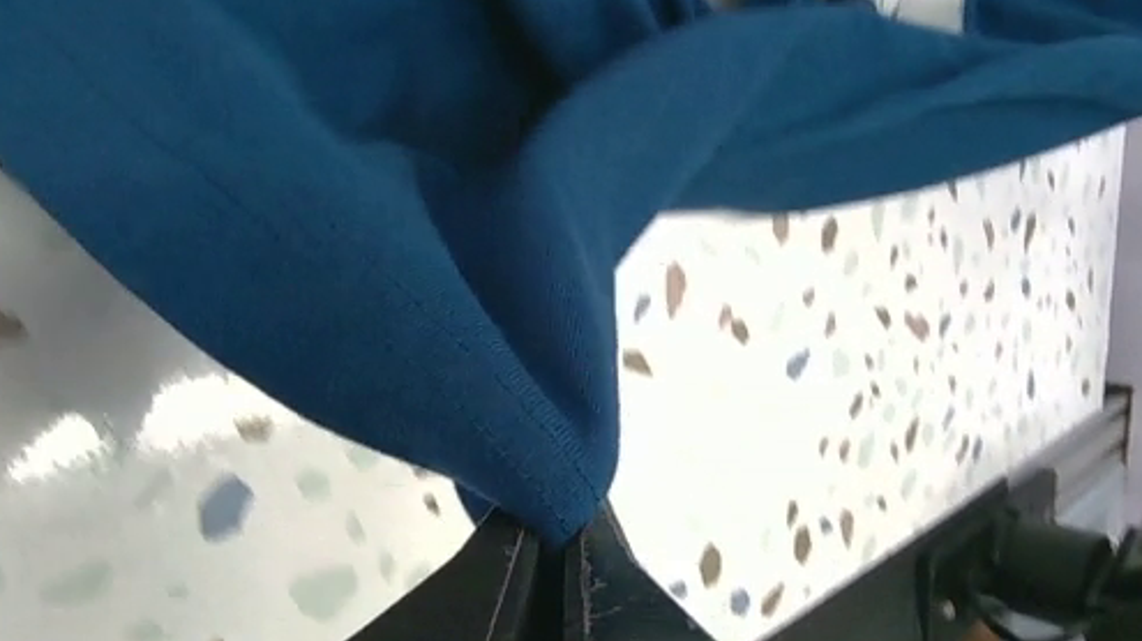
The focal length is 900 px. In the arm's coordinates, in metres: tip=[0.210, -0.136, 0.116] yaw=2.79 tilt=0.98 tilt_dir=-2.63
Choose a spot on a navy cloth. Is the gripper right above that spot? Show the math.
Navy cloth: at (358, 63)
Spot straight below the gripper: (266, 392)
Error right in the image: about 0.025 m
Error up in the image: about 0.083 m
Image right, in the arm's axes = (cos(yaw), sin(yaw)) = (cos(2.79), sin(2.79)) = (-0.939, 0.344)
Image up, in the arm's axes = (-sin(yaw), cos(yaw)) = (-0.344, -0.939)
Move = error right * image right + error up * image up = 0.025 * (-0.939, 0.344) + 0.083 * (-0.344, -0.939) = (-0.052, -0.069) m
Target = tip + move = (0.210, -0.136) + (-0.052, -0.069) = (0.158, -0.205) m
Distance to move = sqrt((-0.052)^2 + (-0.069)^2) = 0.086 m
Lined up (within 0.02 m)? 0.086 >= 0.02, so no
